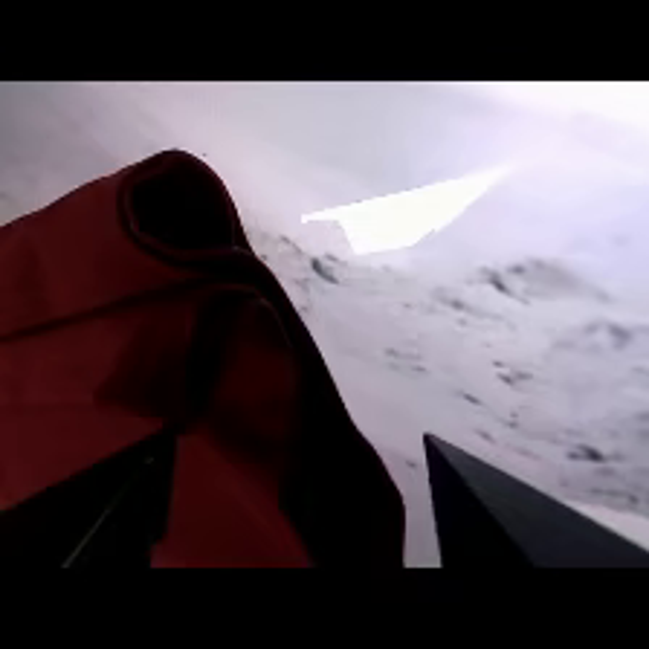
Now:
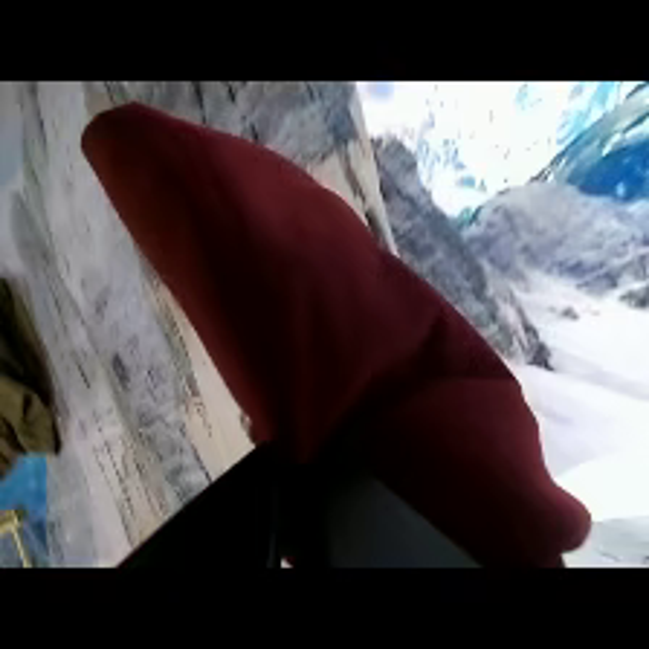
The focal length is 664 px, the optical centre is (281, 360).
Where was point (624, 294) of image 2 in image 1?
out of view
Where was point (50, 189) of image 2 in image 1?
out of view
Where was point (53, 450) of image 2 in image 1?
out of view
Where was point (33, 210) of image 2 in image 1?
out of view
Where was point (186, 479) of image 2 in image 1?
out of view
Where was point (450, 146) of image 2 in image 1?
out of view
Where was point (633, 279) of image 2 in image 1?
out of view
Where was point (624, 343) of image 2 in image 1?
out of view
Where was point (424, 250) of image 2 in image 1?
out of view
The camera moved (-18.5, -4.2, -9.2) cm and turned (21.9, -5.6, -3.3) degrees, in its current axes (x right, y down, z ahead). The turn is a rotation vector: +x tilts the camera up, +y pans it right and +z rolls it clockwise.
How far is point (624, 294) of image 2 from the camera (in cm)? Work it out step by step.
Match in image 1: out of view, so can't triangulate
Estimated depth: about 29.8 cm
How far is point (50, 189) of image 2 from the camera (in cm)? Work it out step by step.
Match in image 1: out of view, so can't triangulate
Estimated depth: about 62.4 cm
